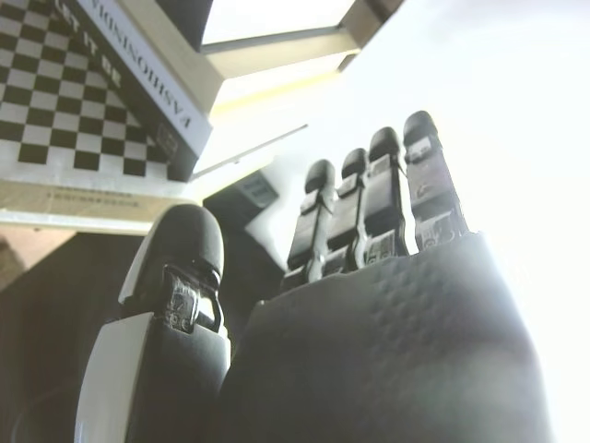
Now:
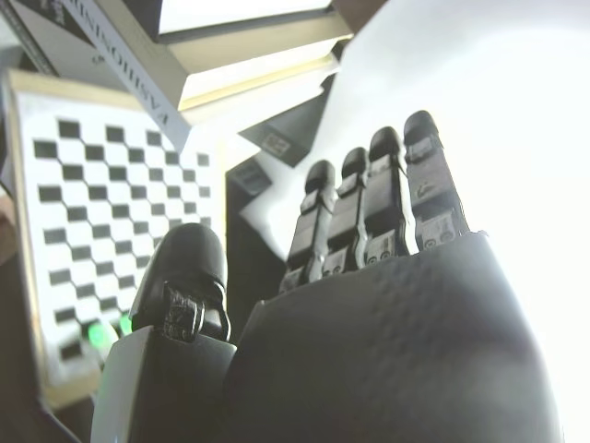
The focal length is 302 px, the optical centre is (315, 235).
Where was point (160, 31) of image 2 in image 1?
[203, 42]
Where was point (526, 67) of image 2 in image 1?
[515, 77]
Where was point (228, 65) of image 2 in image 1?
[257, 73]
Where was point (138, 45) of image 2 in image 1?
[177, 56]
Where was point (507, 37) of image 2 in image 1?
[496, 51]
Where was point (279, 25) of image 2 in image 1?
[297, 40]
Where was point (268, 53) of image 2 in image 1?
[290, 64]
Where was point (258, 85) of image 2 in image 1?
[278, 93]
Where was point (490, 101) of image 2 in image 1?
[484, 109]
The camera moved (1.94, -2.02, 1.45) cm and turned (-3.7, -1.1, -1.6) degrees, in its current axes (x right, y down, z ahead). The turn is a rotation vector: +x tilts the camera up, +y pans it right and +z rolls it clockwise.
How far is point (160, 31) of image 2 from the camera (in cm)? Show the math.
In image 1: (203, 42)
Lens distortion: small
With the camera's turn undone = (203, 42) rotated by (3.7, 1.1, 1.6) degrees = (211, 12)
Shift in x = 211 - 160 = 51 px
Pixels from centre = 211 - 315 = -104 px
Depth = (focal length * move right - pixels from centre * move ahead) / shift = (302 * 1.94 - (-104) * 1.45) / 51 = (585.88 - (-150.8)) / 51 = 736.68 / 51 = 14.4 cm
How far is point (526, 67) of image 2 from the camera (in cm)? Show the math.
In image 1: (515, 77)
Lens distortion: small
With the camera's turn undone = (515, 77) rotated by (3.7, 1.1, 1.6) degrees = (536, 55)
Shift in y = 55 - 67 = -12 px
Pixels from centre = 55 - 235 = -180 px
Depth = (focal length * move down - pixels from centre * move ahead) / shift = (302 * (-2.02) - (-180) * 1.45) / (-12) = (-610.04 - (-261)) / (-12) = -349.04 / (-12) = 29.1 cm
